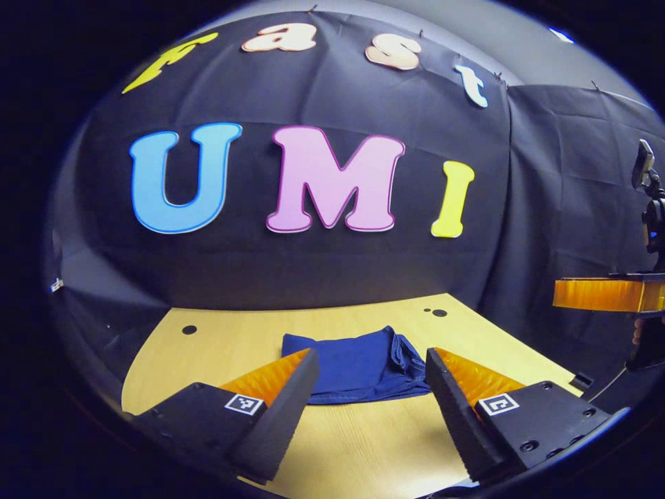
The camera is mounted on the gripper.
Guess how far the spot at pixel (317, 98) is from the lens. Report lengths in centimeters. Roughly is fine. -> 43 cm
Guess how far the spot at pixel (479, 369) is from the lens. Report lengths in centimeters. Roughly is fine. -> 9 cm
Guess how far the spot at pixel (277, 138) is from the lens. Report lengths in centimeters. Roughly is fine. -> 46 cm
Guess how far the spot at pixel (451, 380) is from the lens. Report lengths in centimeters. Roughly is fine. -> 8 cm
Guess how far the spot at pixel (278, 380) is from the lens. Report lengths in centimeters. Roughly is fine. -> 10 cm
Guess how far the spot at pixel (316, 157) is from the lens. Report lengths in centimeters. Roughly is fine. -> 49 cm
